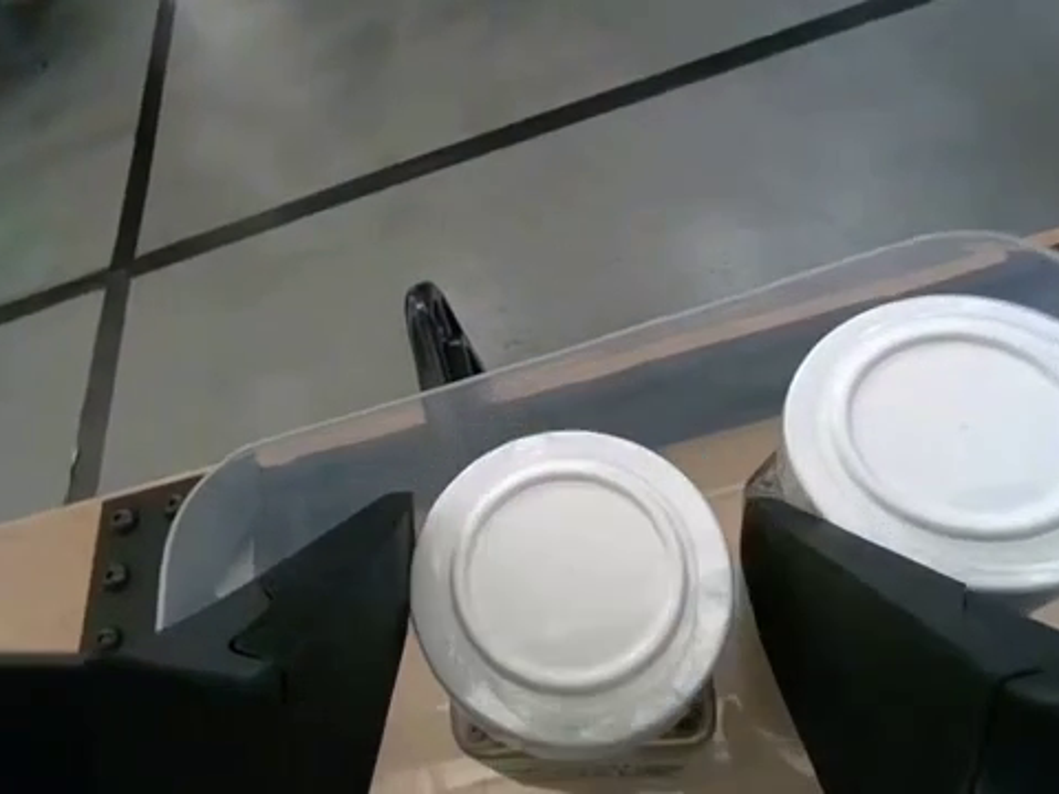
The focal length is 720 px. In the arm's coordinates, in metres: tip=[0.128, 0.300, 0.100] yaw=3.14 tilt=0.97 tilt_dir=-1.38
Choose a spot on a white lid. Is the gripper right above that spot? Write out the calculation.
White lid: pixel (570, 565)
Going straight down, the gripper lands at: (562, 529)
Error right in the picture ≈ 0.003 m
Error up in the picture ≈ -0.012 m
Picture right, in the arm's axes = (cos(yaw), sin(yaw)) = (cos(3.14), sin(3.14)) = (-1.000, 0.002)
Picture up, in the arm's axes = (-sin(yaw), cos(yaw)) = (-0.002, -1.000)
Move = error right × picture right + error up × picture up = 0.003 × (-1.000, 0.002) + (-0.012) × (-0.002, -1.000) = (-0.003, 0.012) m
New position = tip + move = (0.128, 0.300) + (-0.003, 0.012) = (0.125, 0.312) m
Length of the move = √((-0.003)² + 0.012²) = 0.012 m
Lined up (within 0.02 m)? 0.012 < 0.02, so yes
